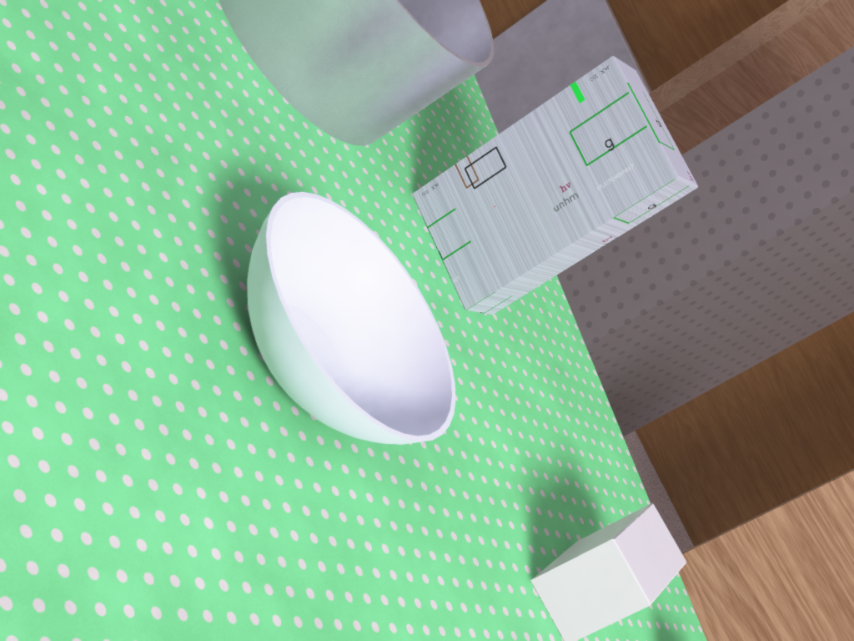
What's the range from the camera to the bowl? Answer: Approximately 69.9 centimetres.
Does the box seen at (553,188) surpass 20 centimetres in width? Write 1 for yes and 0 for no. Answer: 0
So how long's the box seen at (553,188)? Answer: Approximately 16.7 centimetres.
